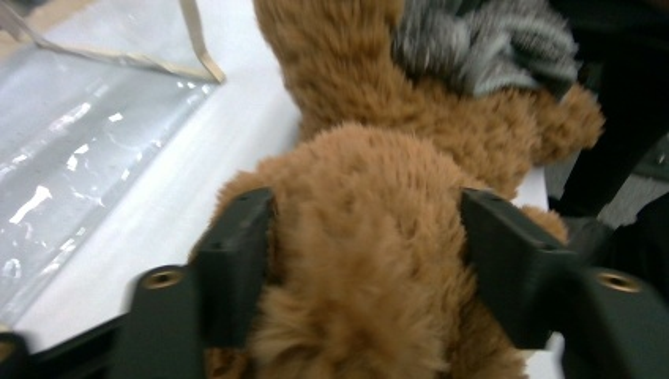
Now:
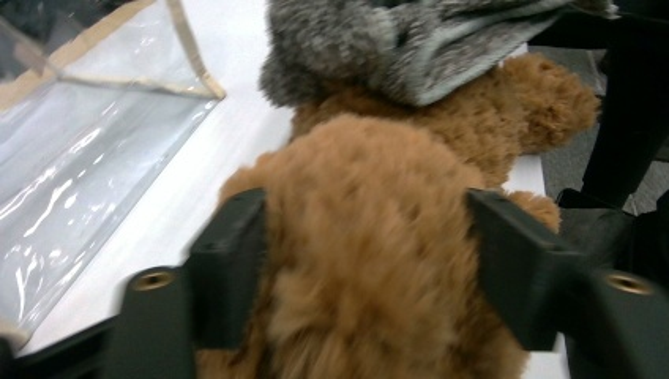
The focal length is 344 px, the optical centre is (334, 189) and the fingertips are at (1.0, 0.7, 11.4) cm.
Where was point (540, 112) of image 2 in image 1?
[552, 129]
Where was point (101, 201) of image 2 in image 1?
[89, 184]
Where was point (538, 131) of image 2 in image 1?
[546, 147]
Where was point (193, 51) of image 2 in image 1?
[195, 27]
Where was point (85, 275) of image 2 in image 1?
[73, 265]
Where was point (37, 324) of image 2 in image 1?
[18, 316]
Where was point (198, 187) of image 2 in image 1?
[197, 175]
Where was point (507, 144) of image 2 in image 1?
[517, 161]
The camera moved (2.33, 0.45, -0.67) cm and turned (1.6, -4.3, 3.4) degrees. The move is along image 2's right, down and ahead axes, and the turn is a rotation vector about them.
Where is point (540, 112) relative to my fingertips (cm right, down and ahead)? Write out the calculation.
Same point in image 1: (552, 129)
Lens distortion: small
Corrected for the turn = (552, 129) rotated by (-1.6, 4.3, -3.4) degrees = (585, 122)
Parallax in x = 585 − 540 = 45 px
Pixels from centre = 585 − 334 = 251 px
Depth = (focal length × move right − pixels from centre × move ahead) / parallax = (344 × 2.33 − 251 × (-0.67)) / 45 = (801.52 − (-168.17)) / 45 = 969.69 / 45 = 21.5 cm
Right of the camera ≈ 13.0 cm
Down from the camera ≈ -4.9 cm
From the fingertips = (right, down, depth) − fingertips = (13.0, -4.9, 21.5) − (1.0, 0.7, 11.4) = (12.0, -5.6, 10.1) cm
Between the fingers? no
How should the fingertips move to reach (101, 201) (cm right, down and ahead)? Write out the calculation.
Same point in image 1: (89, 184)
Lens distortion: small
Corrected for the turn = (89, 184) rotated by (-1.6, 4.3, -3.4) degrees = (126, 207)
Parallax in x = 126 − 101 = 25 px
Pixels from centre = 126 − 334 = -208 px
Depth = (focal length × move right − pixels from centre × move ahead) / parallax = (344 × 2.33 − (-208) × (-0.67)) / 25 = (801.52 − 139.36) / 25 = 662.16 / 25 = 26.5 cm
Right of the camera ≈ -18.1 cm
Down from the camera ≈ 0.9 cm
From the fingertips = (right, down, depth) − fingertips = (-18.1, 0.9, 26.5) − (1.0, 0.7, 11.4) = (-19.1, 0.2, 15.1) cm
Between the fingers? no
